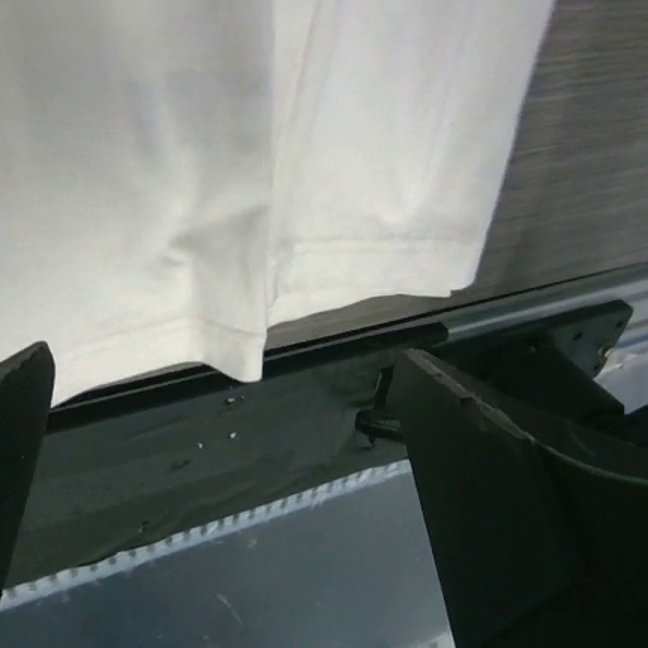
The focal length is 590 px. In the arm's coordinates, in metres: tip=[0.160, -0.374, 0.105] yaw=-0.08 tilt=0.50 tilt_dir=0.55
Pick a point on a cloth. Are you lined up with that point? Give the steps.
Cloth: at (171, 141)
Going straight down, the gripper lands at: (127, 208)
Gap right in the image ~ 0.019 m
Gap up in the image ~ 0.025 m
Image right, in the arm's axes = (cos(yaw), sin(yaw)) = (cos(-0.08), sin(-0.08)) = (0.997, -0.080)
Image up, in the arm's axes = (-sin(yaw), cos(yaw)) = (0.080, 0.997)
Move = gap right * image right + gap up * image up = 0.019 * (0.997, -0.080) + 0.025 * (0.080, 0.997) = (0.021, 0.023) m
Target = tip + move = (0.160, -0.374) + (0.021, 0.023) = (0.181, -0.351) m
Distance to move = sqrt(0.021**2 + 0.023**2) = 0.031 m
Lined up (within 0.02 m)? 0.031 >= 0.02, so no
